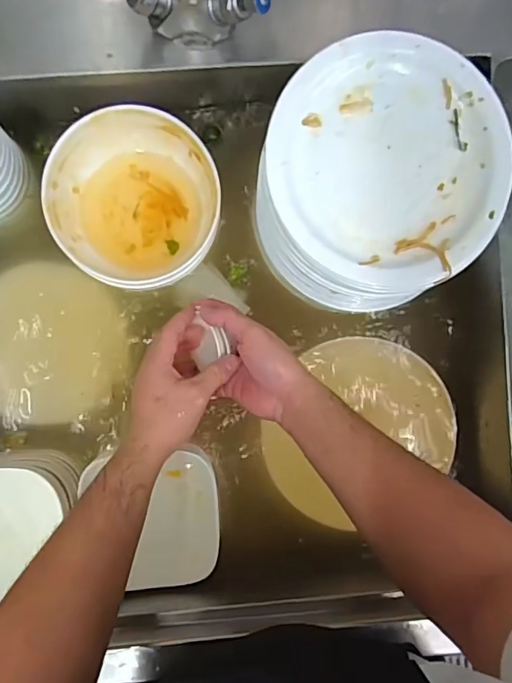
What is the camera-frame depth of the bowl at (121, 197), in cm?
55.8
